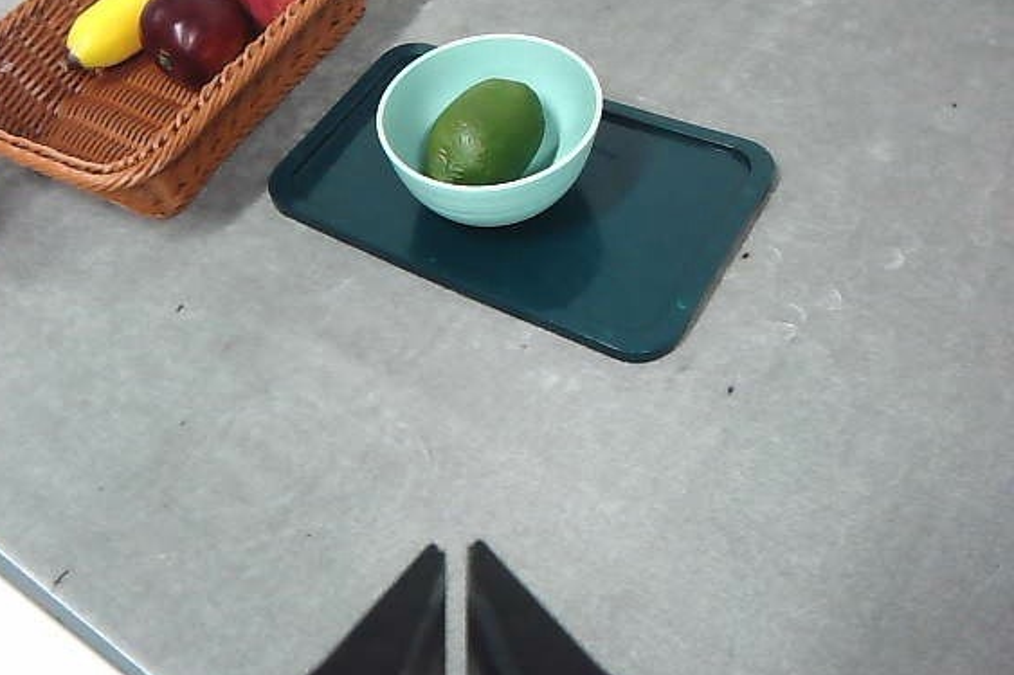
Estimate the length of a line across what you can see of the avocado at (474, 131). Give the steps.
Real size ≈ 6.3 cm
Endpoints: (427, 131), (544, 131)
Size in the image = 544 - 427 = 117 px
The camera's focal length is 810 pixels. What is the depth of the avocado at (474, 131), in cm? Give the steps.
Depth = focal length · real size / size in the image = 810 · 6.3 / 117 = 43.6 cm
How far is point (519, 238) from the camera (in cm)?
45.5
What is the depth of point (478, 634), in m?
0.100
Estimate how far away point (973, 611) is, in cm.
32.7
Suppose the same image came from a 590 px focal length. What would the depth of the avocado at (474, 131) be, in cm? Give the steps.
Depth = focal length · real size / size in the image = 590 · 6.3 / 117 = 31.8 cm
